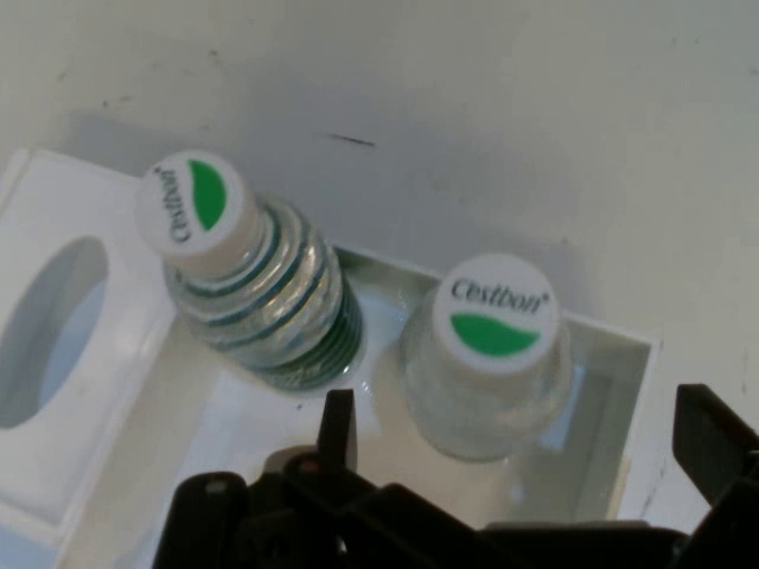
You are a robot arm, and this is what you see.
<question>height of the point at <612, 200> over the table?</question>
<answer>0.0 centimeters</answer>
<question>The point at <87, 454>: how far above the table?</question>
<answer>8.1 centimeters</answer>
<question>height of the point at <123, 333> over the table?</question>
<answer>8.0 centimeters</answer>
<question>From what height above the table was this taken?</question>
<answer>36.6 centimeters</answer>
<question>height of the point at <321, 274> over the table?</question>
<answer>13.0 centimeters</answer>
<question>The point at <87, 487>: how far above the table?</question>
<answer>8.2 centimeters</answer>
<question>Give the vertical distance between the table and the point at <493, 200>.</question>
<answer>0.0 centimeters</answer>
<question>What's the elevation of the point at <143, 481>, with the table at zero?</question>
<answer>3.8 centimeters</answer>
